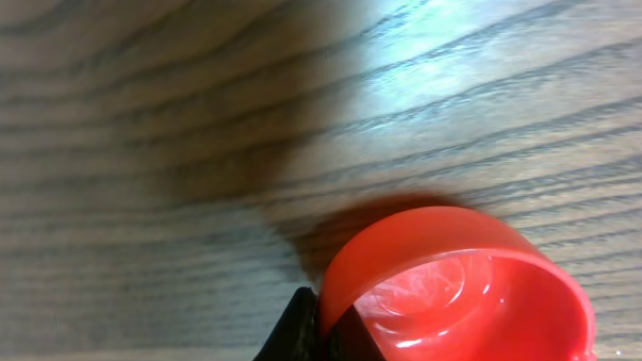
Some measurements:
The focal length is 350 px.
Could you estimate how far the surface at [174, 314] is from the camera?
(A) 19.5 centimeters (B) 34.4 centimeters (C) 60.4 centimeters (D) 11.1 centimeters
(D)
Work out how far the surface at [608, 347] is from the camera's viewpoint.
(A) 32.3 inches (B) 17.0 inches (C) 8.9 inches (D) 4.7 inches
(D)
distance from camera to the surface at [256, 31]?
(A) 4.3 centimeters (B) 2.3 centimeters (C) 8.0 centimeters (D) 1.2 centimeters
(C)
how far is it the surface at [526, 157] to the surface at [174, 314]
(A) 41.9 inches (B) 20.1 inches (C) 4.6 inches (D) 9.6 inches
(C)
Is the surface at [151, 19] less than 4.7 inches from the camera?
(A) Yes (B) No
(A)
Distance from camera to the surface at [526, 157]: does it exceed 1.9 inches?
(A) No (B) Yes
(B)
